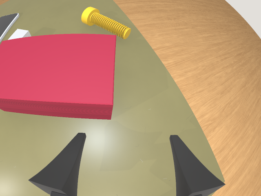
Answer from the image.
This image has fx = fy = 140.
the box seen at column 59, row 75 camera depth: 10cm
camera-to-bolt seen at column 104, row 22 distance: 18cm
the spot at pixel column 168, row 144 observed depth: 15cm
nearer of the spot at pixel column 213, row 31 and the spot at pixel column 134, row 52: The spot at pixel column 134, row 52
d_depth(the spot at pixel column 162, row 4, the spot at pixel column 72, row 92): 138cm
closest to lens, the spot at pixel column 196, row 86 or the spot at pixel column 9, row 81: The spot at pixel column 9, row 81
